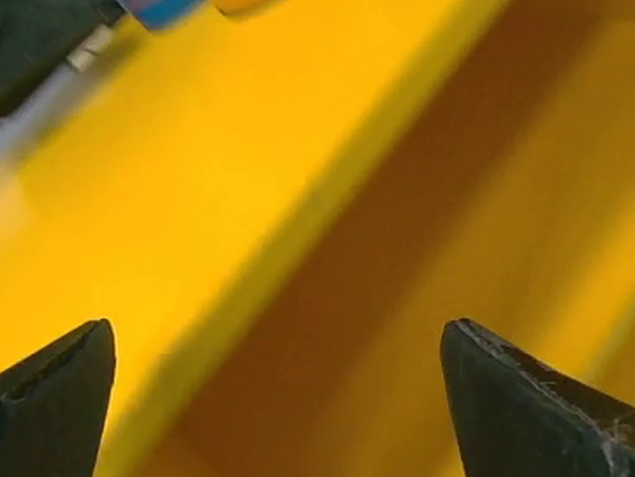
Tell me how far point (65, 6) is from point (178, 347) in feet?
0.642

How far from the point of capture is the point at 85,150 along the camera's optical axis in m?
0.277

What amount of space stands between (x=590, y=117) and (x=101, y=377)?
292 mm

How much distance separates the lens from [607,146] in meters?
0.333

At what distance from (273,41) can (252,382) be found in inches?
7.69

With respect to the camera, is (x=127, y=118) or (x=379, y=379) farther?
(x=379, y=379)

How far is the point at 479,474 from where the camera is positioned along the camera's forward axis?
0.414 feet

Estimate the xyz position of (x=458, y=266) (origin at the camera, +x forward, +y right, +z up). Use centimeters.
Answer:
(33.7, 6.8, -1.4)

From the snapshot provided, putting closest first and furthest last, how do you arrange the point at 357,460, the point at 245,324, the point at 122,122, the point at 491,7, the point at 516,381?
1. the point at 516,381
2. the point at 245,324
3. the point at 491,7
4. the point at 122,122
5. the point at 357,460

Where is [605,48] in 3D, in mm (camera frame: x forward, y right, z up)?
(374, 153, 101)

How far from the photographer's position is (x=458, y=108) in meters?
0.407

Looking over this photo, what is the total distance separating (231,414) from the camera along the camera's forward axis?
0.361 m

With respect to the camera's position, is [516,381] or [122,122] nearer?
[516,381]

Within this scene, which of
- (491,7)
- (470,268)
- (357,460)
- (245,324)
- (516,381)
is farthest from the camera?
(470,268)

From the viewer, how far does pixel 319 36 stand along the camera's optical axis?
217mm

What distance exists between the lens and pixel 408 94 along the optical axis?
0.181 m

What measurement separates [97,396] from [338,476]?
0.629ft

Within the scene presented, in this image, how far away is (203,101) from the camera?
0.237m

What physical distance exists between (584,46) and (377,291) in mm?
177

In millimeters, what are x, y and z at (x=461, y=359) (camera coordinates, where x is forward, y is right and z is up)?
(139, 29, -24)

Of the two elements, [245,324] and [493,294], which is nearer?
[245,324]

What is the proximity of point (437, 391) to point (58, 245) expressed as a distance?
17.0cm

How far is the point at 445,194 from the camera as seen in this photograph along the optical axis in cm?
37.0
